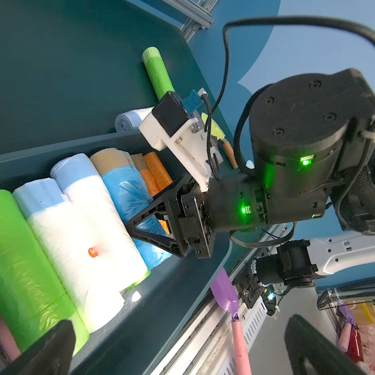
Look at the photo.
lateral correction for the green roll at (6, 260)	left
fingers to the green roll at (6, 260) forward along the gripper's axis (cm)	6
